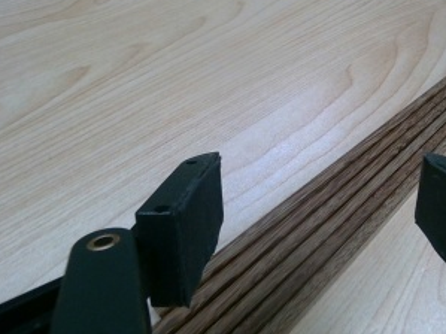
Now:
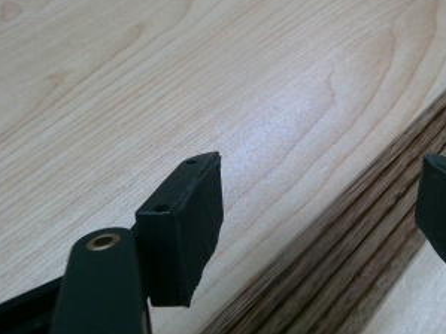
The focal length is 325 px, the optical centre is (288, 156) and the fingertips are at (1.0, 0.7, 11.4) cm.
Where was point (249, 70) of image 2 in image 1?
[287, 57]
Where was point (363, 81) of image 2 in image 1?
[373, 73]
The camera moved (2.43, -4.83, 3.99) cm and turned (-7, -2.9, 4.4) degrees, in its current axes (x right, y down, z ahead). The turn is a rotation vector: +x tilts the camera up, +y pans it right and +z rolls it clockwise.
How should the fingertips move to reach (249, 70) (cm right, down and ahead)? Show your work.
Match in image 1: (287, 57)
Lens distortion: small
With the camera's turn undone = (287, 57) rotated by (7, 2.9, -4.4) degrees = (294, 11)
Parallax in y = 11 - 70 = -59 px
Pixels from centre = 11 - 156 = -145 px
Depth = (focal length · move down - pixels from centre · move ahead) / parallax = (325 · (-4.83) - (-145) · 3.99) / (-59) = (-1569.75 - (-578.55)) / (-59) = -991.2 / (-59) = 16.8 cm
Right of the camera = (x - centre x) · depth / focal length = (249 - 288) · 16.8 / 325 = -2.0 cm
Down from the camera = (y - centre y) · depth / focal length = (70 - 156) · 16.8 / 325 = -4.4 cm
Offset = (right, down, depth) - fingertips = (-2.0, -4.4, 16.8) - (1.0, 0.7, 11.4) = (-3.0, -5.1, 5.4) cm
Is that point where the fingertips would close? no
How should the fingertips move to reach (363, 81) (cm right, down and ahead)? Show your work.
Match in image 1: (373, 73)
Lens distortion: small
With the camera's turn undone = (373, 73) rotated by (7, 2.9, -4.4) degrees = (386, 20)
Parallax in y = 20 - 81 = -61 px
Pixels from centre = 20 - 156 = -136 px
Depth = (focal length · move down - pixels from centre · move ahead) / parallax = (325 · (-4.83) - (-136) · 3.99) / (-61) = (-1569.75 - (-542.64)) / (-61) = -1027.11 / (-61) = 16.8 cm
Right of the camera = (x - centre x) · depth / focal length = (363 - 288) · 16.8 / 325 = 3.9 cm
Down from the camera = (y - centre y) · depth / focal length = (81 - 156) · 16.8 / 325 = -3.9 cm
Offset = (right, down, depth) - fingertips = (3.9, -3.9, 16.8) - (1.0, 0.7, 11.4) = (2.9, -4.6, 5.4) cm
Is that point where the fingertips would close? no
